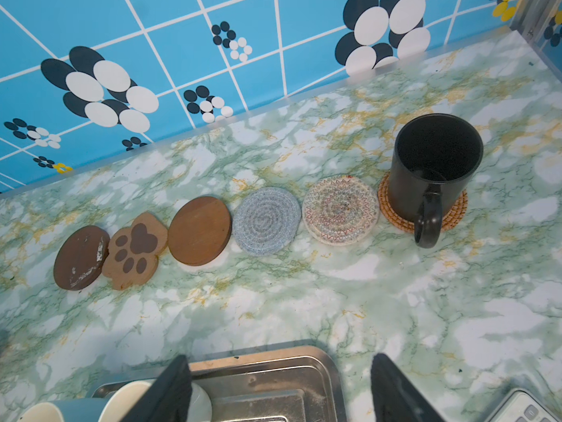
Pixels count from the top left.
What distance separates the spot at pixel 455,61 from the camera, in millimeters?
It's 456 mm away.

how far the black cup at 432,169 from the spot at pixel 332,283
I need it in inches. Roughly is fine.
Looks like 7 in.

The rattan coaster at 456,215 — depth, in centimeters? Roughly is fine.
The depth is 34 cm.

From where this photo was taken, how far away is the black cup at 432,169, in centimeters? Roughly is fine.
Somewhere near 36 cm.

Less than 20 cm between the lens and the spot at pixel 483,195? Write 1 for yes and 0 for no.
0

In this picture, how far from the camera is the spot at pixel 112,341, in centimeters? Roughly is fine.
I'd say 39 cm.

